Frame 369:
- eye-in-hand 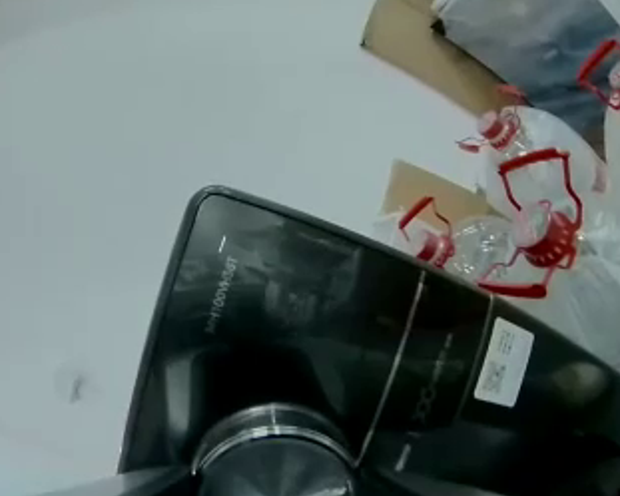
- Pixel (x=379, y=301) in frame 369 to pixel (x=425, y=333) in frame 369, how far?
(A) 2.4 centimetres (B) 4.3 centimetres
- (A) 2.4 centimetres
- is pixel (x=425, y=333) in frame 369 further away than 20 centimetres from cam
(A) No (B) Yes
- (A) No
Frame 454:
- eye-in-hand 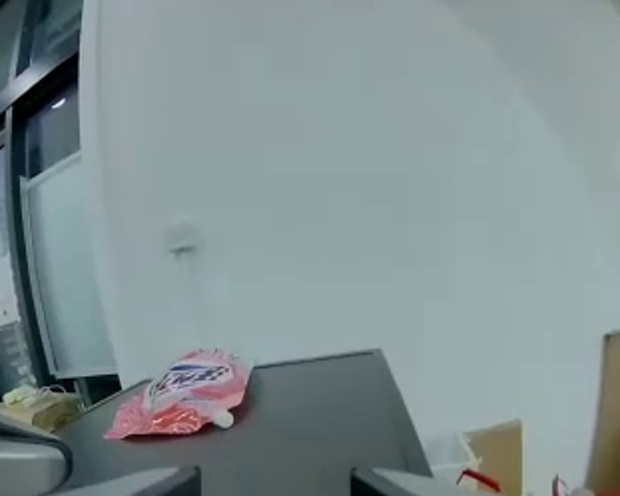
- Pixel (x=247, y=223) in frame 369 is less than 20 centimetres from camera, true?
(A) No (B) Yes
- (B) Yes
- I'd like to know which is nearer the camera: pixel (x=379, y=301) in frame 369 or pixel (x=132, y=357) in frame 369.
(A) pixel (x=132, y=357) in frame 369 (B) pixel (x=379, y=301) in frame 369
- (B) pixel (x=379, y=301) in frame 369
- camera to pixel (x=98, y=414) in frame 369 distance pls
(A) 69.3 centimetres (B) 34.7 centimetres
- (A) 69.3 centimetres
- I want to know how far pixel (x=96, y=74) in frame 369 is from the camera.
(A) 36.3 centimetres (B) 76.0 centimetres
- (B) 76.0 centimetres
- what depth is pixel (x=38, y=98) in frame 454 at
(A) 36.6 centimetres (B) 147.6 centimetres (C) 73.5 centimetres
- (B) 147.6 centimetres
